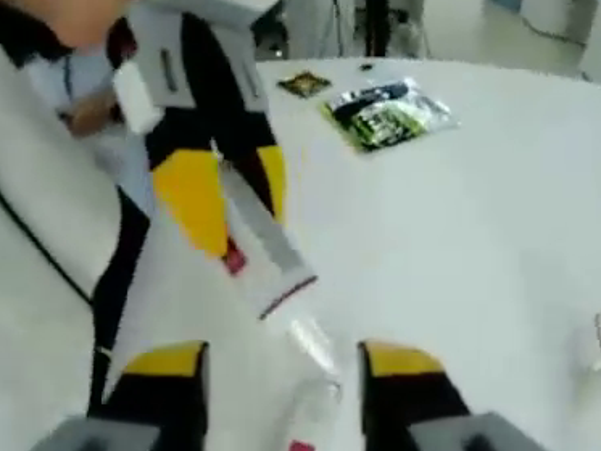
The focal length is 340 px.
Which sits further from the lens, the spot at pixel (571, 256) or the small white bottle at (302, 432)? the spot at pixel (571, 256)
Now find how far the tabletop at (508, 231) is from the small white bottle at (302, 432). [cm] approximately 25.7 centimeters
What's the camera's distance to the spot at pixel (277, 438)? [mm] approximately 199 millimeters
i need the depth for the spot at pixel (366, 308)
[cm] approximately 25.6 centimeters
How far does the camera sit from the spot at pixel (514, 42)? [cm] approximately 215.5 centimeters
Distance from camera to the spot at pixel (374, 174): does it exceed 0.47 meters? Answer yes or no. no
